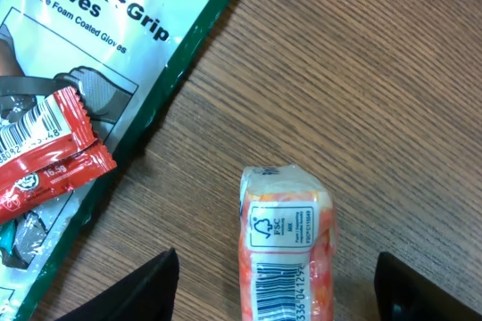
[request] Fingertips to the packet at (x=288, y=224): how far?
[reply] 2.8 cm
